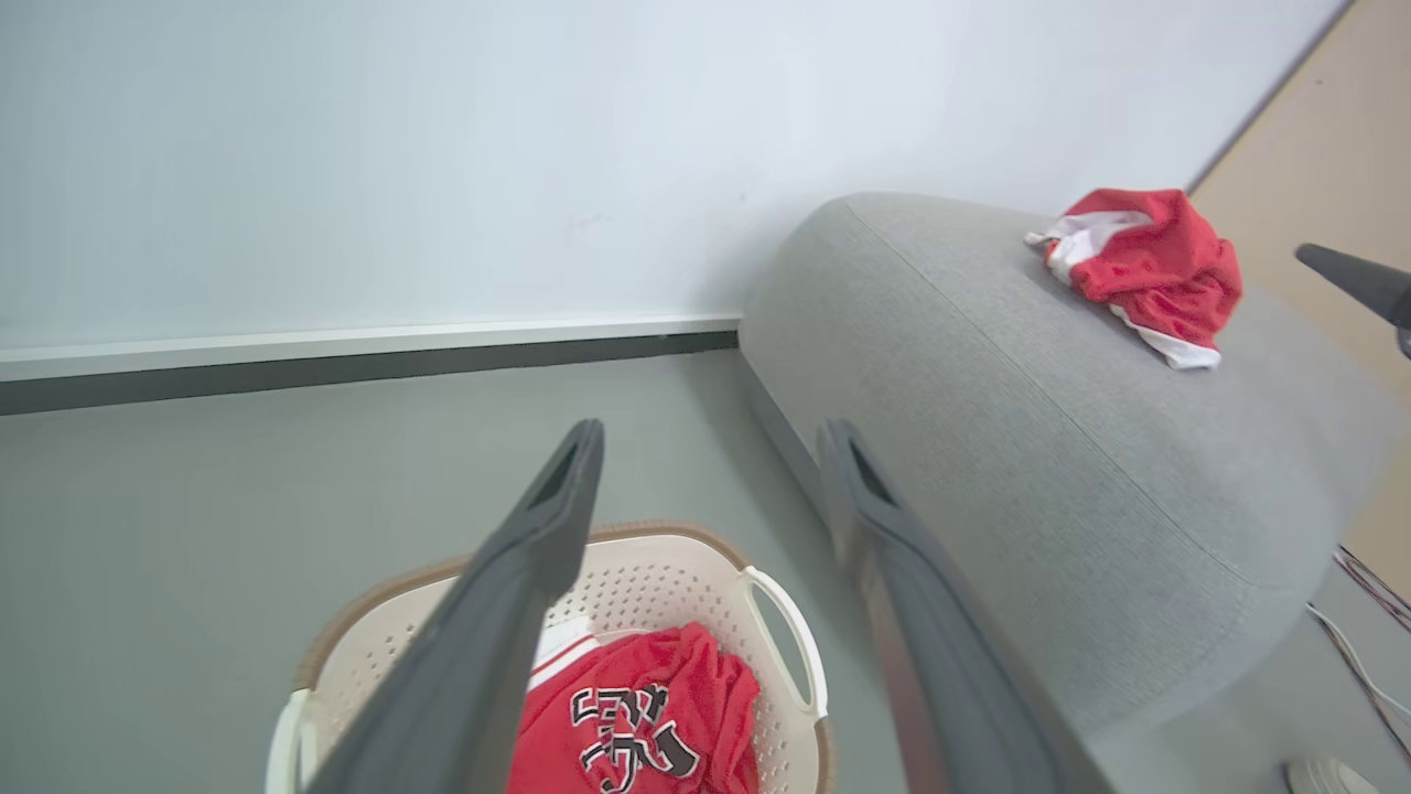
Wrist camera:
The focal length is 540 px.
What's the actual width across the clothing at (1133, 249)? About 4.3 inches.
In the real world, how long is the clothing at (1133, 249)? About 6.8 inches.
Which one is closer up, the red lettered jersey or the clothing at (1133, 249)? The red lettered jersey.
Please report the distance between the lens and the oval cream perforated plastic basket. About 18.0 inches.
